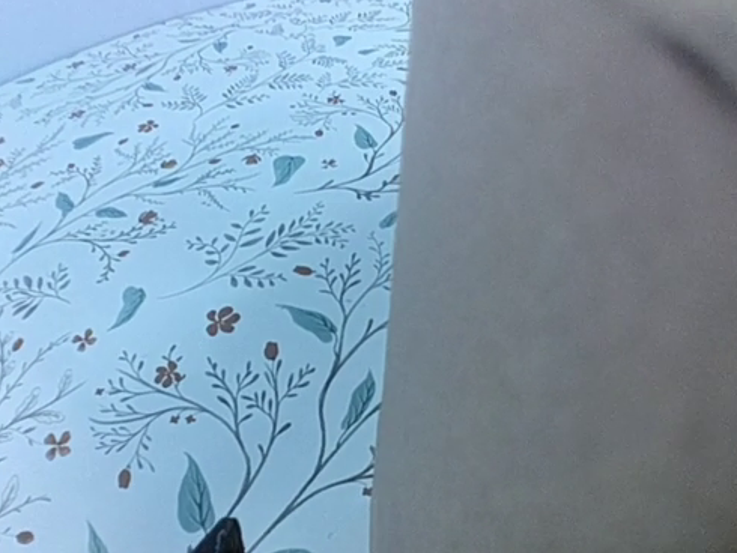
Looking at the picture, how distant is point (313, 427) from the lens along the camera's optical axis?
194 mm

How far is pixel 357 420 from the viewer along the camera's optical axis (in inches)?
7.77

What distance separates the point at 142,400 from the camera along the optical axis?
19.7cm

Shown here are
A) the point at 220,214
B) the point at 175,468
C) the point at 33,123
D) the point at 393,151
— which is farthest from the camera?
the point at 33,123

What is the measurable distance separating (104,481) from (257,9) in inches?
20.93

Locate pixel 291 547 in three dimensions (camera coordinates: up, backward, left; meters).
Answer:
(-0.095, -0.161, 0.027)

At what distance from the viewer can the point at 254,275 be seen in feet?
0.813

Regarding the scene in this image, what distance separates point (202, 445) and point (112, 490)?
0.041 m

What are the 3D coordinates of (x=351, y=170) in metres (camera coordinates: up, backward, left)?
(0.065, -0.311, 0.011)

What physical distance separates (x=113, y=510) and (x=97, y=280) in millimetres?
125

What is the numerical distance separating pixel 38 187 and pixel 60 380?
16.7 centimetres

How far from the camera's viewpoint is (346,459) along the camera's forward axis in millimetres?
186

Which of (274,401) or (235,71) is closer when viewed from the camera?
(274,401)

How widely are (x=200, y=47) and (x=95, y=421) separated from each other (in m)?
0.390

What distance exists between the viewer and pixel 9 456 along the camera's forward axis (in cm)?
17.1

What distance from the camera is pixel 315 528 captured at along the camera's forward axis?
0.547 ft

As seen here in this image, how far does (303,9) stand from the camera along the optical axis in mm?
534

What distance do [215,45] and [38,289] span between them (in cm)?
31.9

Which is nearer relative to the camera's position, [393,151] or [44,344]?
[44,344]

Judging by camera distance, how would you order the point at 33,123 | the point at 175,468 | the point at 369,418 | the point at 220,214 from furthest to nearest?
the point at 33,123, the point at 220,214, the point at 369,418, the point at 175,468

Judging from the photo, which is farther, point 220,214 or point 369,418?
point 220,214

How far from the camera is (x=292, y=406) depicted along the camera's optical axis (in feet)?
0.658

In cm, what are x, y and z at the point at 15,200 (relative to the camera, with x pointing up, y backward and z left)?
(5.1, -28.5, 23.5)
